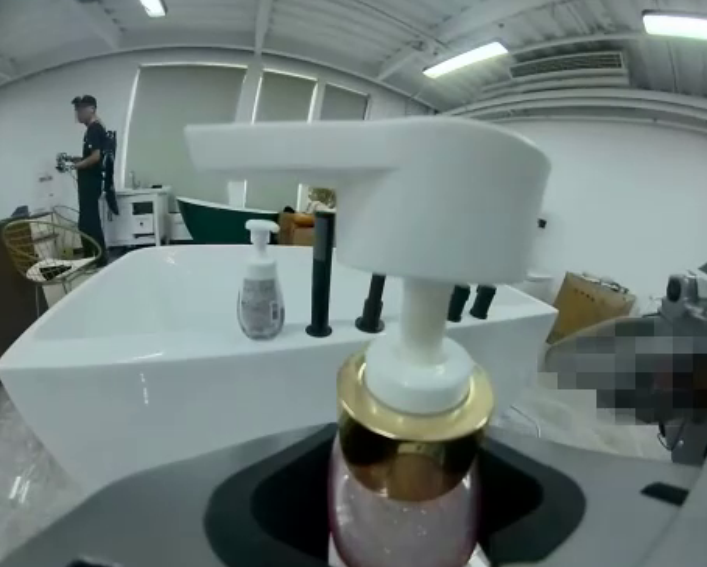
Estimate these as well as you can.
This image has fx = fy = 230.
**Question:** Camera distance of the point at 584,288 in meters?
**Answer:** 1.3

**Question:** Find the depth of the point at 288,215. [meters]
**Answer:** 2.8

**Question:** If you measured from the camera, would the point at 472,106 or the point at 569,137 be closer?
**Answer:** point at 569,137

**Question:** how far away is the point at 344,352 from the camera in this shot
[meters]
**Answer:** 0.4

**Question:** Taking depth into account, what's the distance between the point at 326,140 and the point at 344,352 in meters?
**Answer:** 0.3

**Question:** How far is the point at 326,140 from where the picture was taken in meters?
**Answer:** 0.1

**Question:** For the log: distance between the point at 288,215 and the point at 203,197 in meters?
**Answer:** 1.4

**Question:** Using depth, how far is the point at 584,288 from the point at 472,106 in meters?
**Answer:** 2.8

